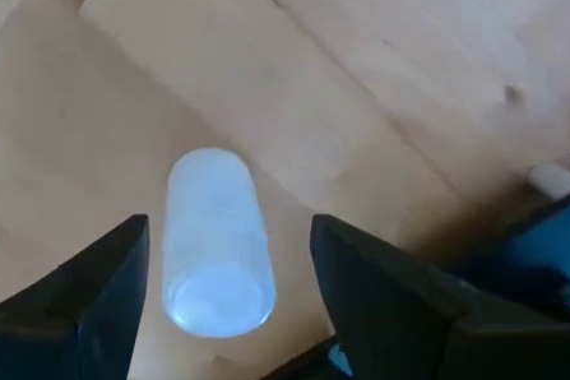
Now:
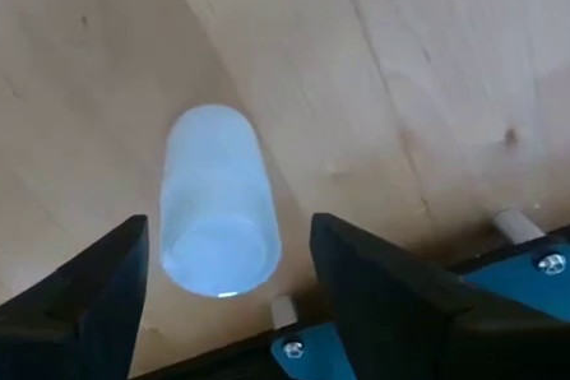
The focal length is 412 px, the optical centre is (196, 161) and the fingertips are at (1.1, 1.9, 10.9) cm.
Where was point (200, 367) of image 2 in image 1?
out of view
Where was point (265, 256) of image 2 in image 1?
[261, 296]
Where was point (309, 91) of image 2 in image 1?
[283, 109]
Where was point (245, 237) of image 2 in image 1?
[240, 282]
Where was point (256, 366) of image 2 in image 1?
[319, 379]
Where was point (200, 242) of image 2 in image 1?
[201, 292]
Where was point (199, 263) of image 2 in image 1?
[203, 314]
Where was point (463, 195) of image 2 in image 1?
[484, 162]
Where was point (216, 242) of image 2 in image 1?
[215, 290]
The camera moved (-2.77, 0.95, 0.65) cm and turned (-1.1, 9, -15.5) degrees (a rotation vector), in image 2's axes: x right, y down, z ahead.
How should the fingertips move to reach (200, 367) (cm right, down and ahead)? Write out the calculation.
In image 1: out of view, so can't triangulate
Depth by eye ≈ 21.0 cm
Right of the camera = (x - centre x) × depth / focal length = (200 - 196) × 21.0 / 412 = 0.2 cm
Down from the camera = (y - centre y) × depth / focal length = (367 - 161) × 21.0 / 412 = 10.5 cm
Offset = (right, down, depth) - fingertips = (0.2, 10.5, 21.0) - (1.1, 1.9, 10.9) = (-0.9, 8.6, 10.1) cm
Between the fingers? no
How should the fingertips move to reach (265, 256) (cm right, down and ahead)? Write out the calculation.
In image 1: (261, 296)
Lens distortion: small
Without the rotation = (261, 296) rotated by (1.1, -9, 15.5) degrees = (160, 290)
Parallax in x = 160 - 265 = -105 px
Pixels from centre = 160 - 196 = -36 px
Depth = (focal length × move right - pixels from centre × move ahead) / parallax = (412 × (-2.77) - (-36) × 0.65) / (-105) = (-1141.24 - (-23.4)) / (-105) = -1117.84 / (-105) = 10.6 cm
Right of the camera = (x - centre x) × depth / focal length = (265 - 196) × 10.6 / 412 = 1.8 cm
Down from the camera = (y - centre y) × depth / focal length = (256 - 161) × 10.6 / 412 = 2.4 cm
Offset = (right, down, depth) - fingertips = (1.8, 2.4, 10.6) - (1.1, 1.9, 10.9) = (0.7, 0.5, -0.3) cm
Between the fingers? yes
